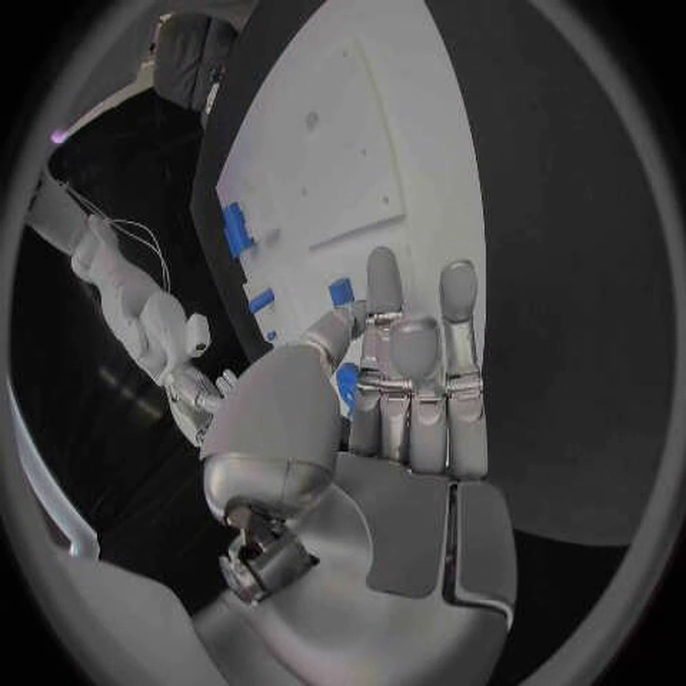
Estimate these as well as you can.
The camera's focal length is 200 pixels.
**What's the z-distance of point column 499, row 185 from the camera?
Options: 7.8 centimeters | 13.7 centimeters**
7.8 centimeters

**How far is point column 495, row 398 from where the picture was taken?
Options: 21.7 centimeters | 13.5 centimeters**
13.5 centimeters

**point column 223, row 286 vs point column 237, row 232, which is further away
Options: point column 223, row 286 | point column 237, row 232**
point column 223, row 286

**please estimate depth for point column 256, row 247
Options: 25.8 centimeters | 56.1 centimeters | 38.0 centimeters**
25.8 centimeters

**Could you estimate how far point column 436, row 282 is from the camera?
Options: 26.1 centimeters | 53.3 centimeters | 12.8 centimeters**
12.8 centimeters

